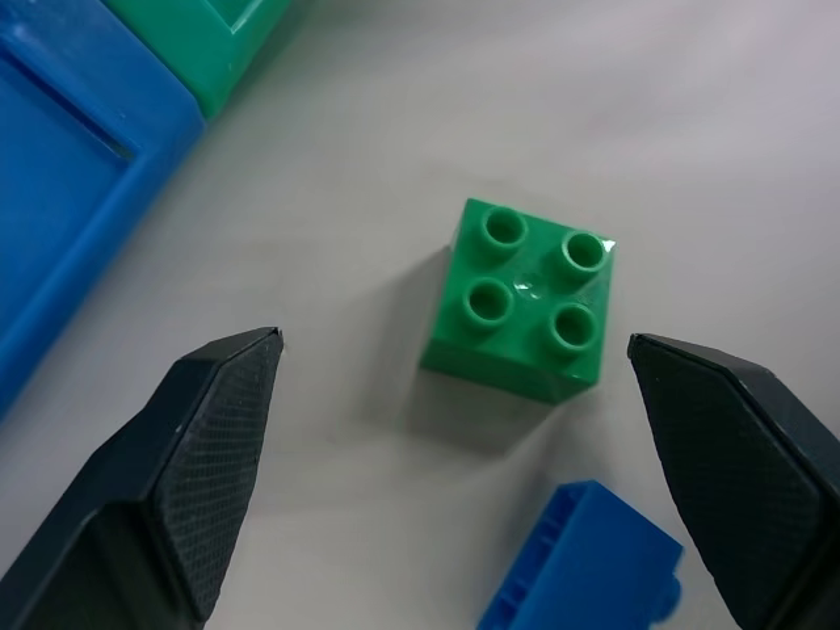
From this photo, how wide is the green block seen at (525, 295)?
0.032 metres.

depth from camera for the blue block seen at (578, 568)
0.091 metres.

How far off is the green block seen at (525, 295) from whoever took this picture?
0.103 metres.

